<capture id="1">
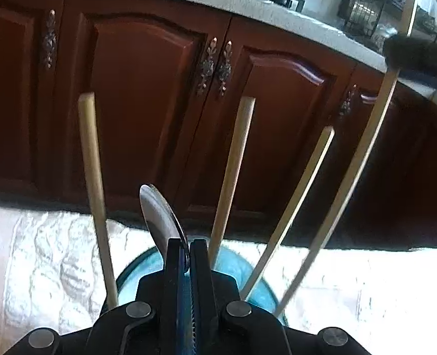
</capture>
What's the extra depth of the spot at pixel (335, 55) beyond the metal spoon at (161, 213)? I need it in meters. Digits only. 0.650
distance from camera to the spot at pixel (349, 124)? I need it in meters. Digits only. 0.929
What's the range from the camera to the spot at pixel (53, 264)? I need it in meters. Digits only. 0.237
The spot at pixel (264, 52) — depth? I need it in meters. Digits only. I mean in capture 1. 0.745
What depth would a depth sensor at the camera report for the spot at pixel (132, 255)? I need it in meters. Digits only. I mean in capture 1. 0.270
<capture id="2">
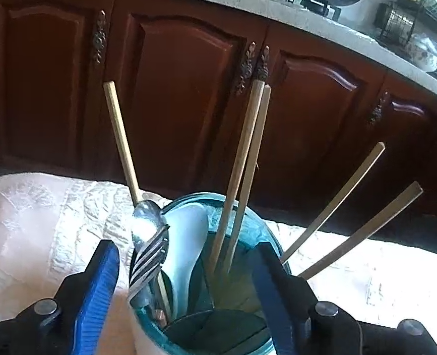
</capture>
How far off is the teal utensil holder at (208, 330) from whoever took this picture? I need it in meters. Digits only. 0.206
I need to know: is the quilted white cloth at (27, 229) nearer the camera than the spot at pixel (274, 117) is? Yes
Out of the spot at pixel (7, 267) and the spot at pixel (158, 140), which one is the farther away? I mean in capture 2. spot at pixel (158, 140)
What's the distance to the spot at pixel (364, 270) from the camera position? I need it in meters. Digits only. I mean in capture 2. 0.367
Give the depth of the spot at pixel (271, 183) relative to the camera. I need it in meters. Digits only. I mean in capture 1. 1.027
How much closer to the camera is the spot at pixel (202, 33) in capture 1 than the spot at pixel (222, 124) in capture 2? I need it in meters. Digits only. 0.205
